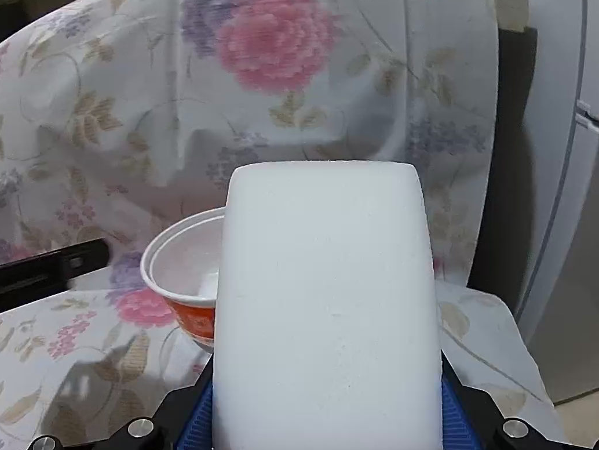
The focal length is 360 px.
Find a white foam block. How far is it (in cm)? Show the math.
Pixel: (325, 312)
Edge pixels: (216, 315), (436, 312)
Span in the image = sqrt((436 - 216)^2 + (315 - 312)^2) = 220 px
Actual span ≈ 6.6 cm
Distance from the camera = focal length * actual span / span in the image = 360 * 6.6 / 220 = 10.8 cm
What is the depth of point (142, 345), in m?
0.29
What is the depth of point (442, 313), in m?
0.30
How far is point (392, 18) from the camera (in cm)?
25.8
